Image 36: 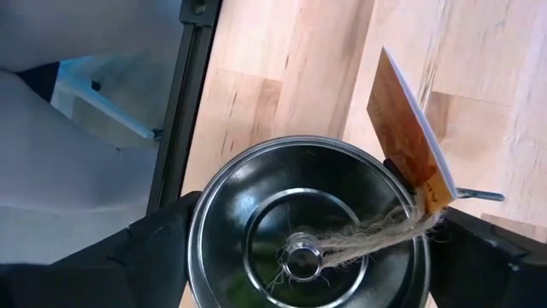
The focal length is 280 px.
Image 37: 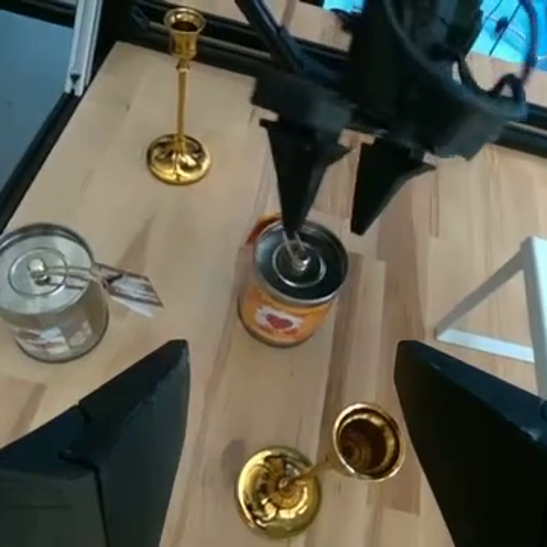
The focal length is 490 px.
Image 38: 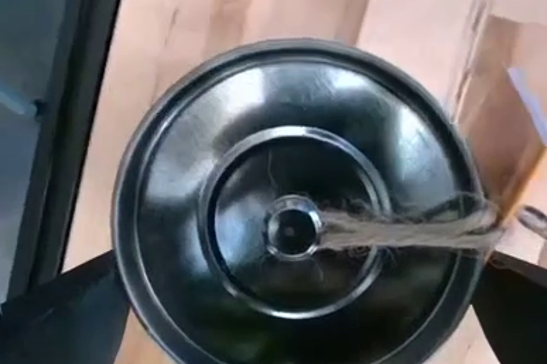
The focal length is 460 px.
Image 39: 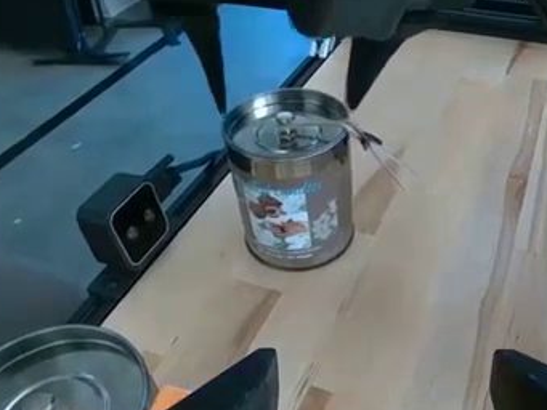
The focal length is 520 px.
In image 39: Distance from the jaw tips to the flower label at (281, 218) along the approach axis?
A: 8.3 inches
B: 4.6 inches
A: 8.3 inches
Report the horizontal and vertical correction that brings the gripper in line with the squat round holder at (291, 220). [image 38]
0.2 inches to the left; 0.6 inches up
